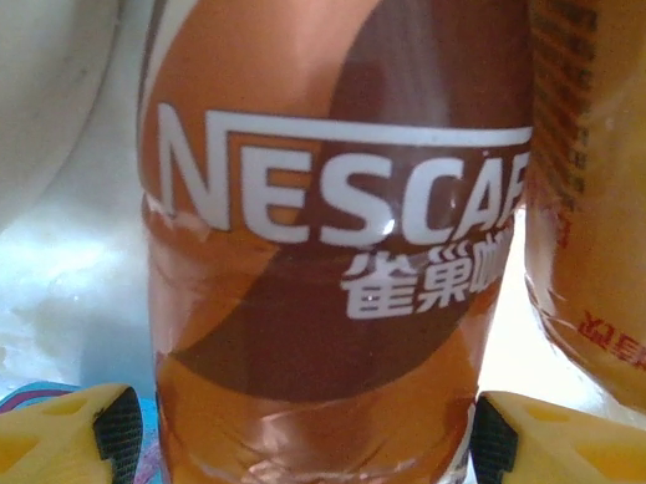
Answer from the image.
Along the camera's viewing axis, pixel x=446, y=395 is 0.07 m out.
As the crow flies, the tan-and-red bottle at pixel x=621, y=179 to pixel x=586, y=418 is 0.05 m.
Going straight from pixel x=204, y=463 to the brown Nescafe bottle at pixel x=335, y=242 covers 0.04 m.
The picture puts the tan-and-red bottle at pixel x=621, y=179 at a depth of 0.05 m.
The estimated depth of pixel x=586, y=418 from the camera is 0.08 m.
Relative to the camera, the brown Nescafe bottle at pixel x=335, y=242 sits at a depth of 0.05 m.
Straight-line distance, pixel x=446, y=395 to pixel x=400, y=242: 0.03 m.
